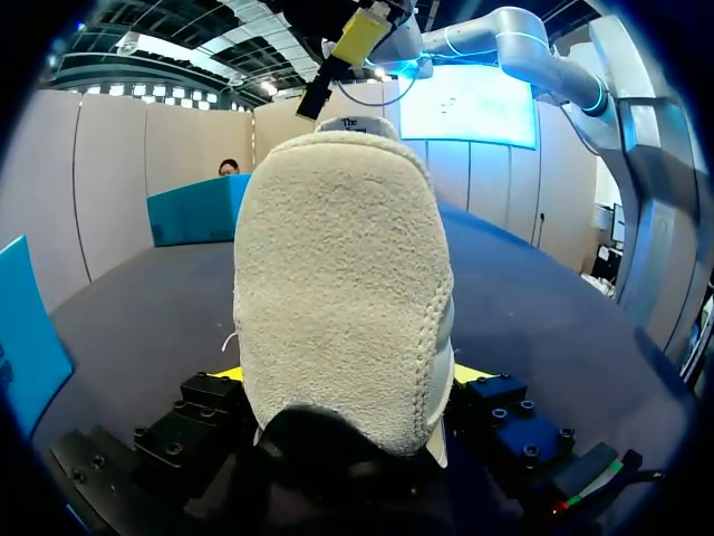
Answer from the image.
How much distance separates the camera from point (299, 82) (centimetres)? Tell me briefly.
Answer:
Around 344 cm.
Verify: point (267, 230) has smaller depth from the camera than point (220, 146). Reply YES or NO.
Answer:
YES
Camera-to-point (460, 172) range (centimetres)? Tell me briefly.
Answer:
Close to 190 cm.
